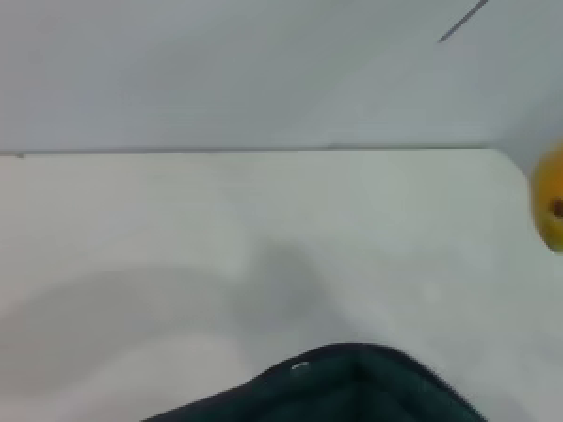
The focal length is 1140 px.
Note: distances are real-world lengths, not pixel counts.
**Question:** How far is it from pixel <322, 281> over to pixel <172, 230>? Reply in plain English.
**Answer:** 10.1 cm or so.

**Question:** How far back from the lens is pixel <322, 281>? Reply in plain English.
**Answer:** Depth: 62.3 cm.

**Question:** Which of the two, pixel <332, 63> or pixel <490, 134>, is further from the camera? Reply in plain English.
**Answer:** Pixel <490, 134>, by depth.

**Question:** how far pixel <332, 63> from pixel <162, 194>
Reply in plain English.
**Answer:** Around 11.4 cm.

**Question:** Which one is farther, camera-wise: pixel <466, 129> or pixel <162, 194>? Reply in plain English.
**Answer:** It's pixel <466, 129>.

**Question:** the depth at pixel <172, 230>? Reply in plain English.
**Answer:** Somewhere near 56.2 cm.

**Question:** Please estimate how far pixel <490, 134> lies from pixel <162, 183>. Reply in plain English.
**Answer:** Estimated: 36.4 cm.

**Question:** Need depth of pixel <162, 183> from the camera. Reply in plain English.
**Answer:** It's roughly 57.9 cm from the lens.

